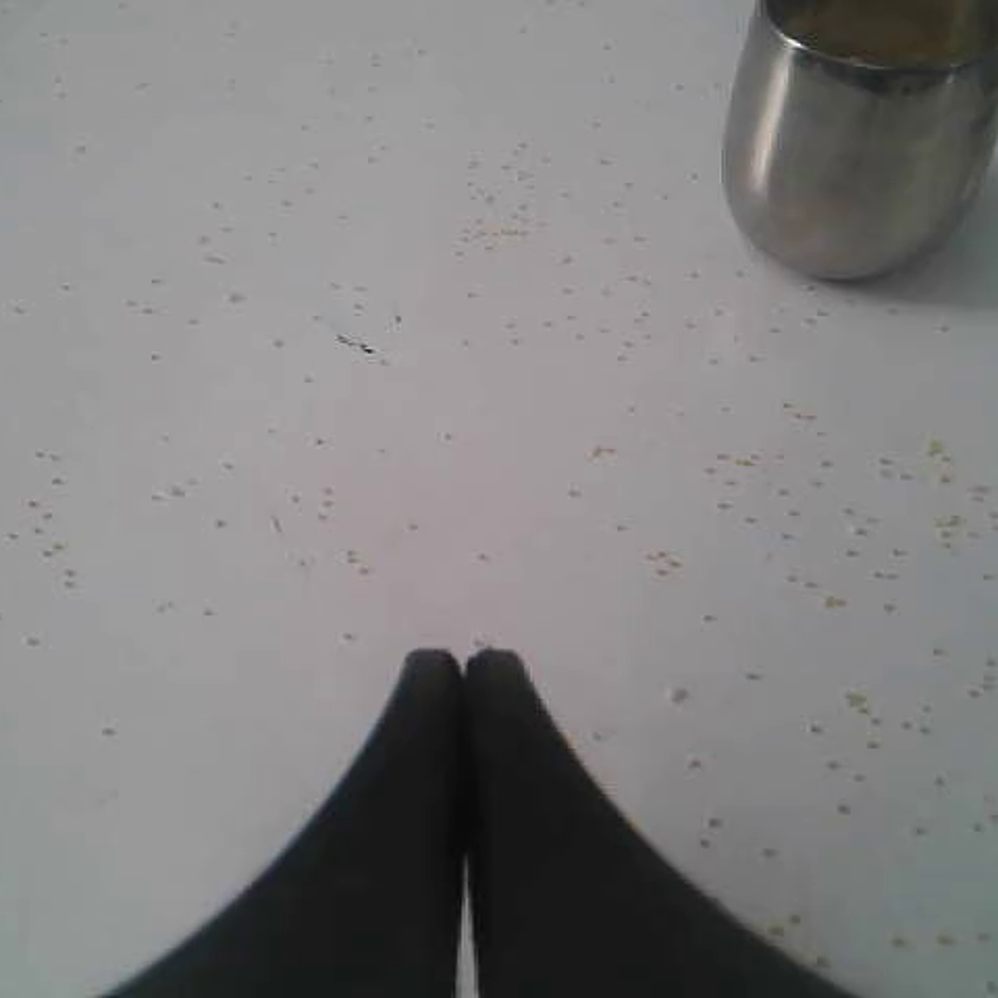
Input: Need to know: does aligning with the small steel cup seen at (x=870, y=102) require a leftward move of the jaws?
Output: Nope
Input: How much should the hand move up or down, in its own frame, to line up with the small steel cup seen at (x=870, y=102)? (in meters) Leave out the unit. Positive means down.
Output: -0.063
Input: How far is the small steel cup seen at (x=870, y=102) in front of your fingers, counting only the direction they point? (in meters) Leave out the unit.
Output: 0.180
